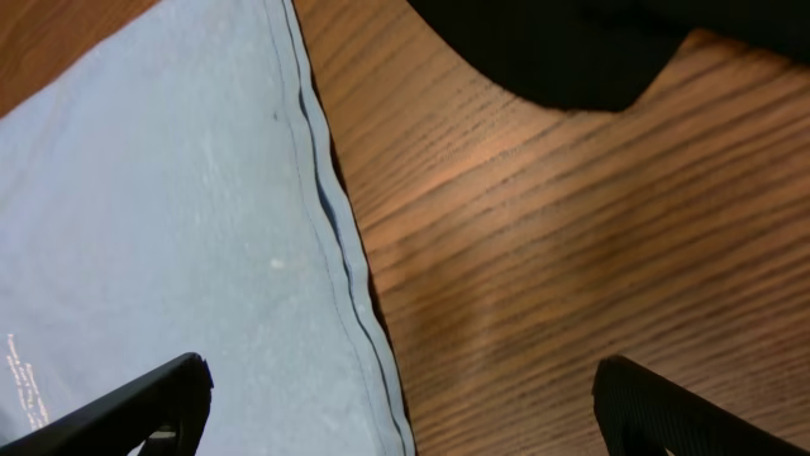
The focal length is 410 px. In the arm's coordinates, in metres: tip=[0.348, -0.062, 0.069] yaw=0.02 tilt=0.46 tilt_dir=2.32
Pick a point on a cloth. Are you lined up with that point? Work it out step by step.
Cloth: at (181, 251)
Where the gripper would land: (461, 294)
Gap right in the image: about -0.151 m
Gap up in the image: about 0.010 m
Image right, in the arm's axes = (cos(yaw), sin(yaw)) = (cos(0.02), sin(0.02)) = (1.000, 0.020)
Image up, in the arm's axes = (-sin(yaw), cos(yaw)) = (-0.020, 1.000)
Move = gap right * image right + gap up * image up = -0.151 * (1.000, 0.020) + 0.010 * (-0.020, 1.000) = (-0.151, 0.007) m
Goal = tip + move = (0.348, -0.062) + (-0.151, 0.007) = (0.197, -0.055) m
Length of the move = sqrt((-0.151)^2 + 0.007^2) = 0.151 m
Lined up (within 0.02 m)? 0.151 >= 0.02, so no
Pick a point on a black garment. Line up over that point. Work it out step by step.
Black garment: at (575, 52)
Where the gripper would land: (461, 294)
Gap right in the image: about 0.039 m
Gap up in the image: about 0.090 m
Image right, in the arm's axes = (cos(yaw), sin(yaw)) = (cos(0.02), sin(0.02)) = (1.000, 0.020)
Image up, in the arm's axes = (-sin(yaw), cos(yaw)) = (-0.020, 1.000)
Move = gap right * image right + gap up * image up = 0.039 * (1.000, 0.020) + 0.090 * (-0.020, 1.000) = (0.037, 0.091) m
Goal = tip + move = (0.348, -0.062) + (0.037, 0.091) = (0.385, 0.029) m
Length of the move = sqrt(0.037^2 + 0.091^2) = 0.098 m
Lined up already (within 0.02 m)? 0.098 >= 0.02, so no
